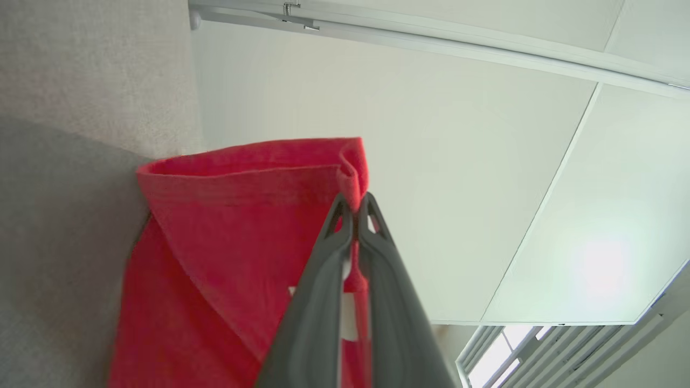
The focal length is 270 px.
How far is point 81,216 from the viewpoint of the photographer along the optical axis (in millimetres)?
167
